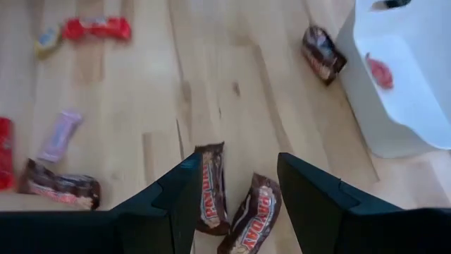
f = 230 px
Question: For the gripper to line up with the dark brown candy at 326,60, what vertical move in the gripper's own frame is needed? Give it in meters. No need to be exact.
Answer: On the wrist cam picture, the dark brown candy at 326,60 is away from where the fingers aim, vertically, by 0.03 m up.

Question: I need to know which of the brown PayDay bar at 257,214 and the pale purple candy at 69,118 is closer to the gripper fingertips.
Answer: Between the brown PayDay bar at 257,214 and the pale purple candy at 69,118, the end effector is closest to the brown PayDay bar.

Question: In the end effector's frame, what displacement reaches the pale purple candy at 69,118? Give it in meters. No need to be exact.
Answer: The fingertips will meet the pale purple candy at 69,118 after a gripper-frame move of 0.20 m to the left, 0.03 m down and 0.17 m forward.

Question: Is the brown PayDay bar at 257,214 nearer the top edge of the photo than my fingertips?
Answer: No.

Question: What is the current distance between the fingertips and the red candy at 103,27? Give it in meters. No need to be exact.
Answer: Distance from the claw tips to the red candy at 103,27 is estimated at 0.31 m.

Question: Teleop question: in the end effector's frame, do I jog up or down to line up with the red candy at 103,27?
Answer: In the gripper's frame, pointing straight at the red candy at 103,27 requires the gripper to move up.

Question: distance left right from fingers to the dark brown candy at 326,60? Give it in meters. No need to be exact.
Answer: In the left-right direction, the dark brown candy at 326,60 is displaced from the claw by 0.12 m to the right.

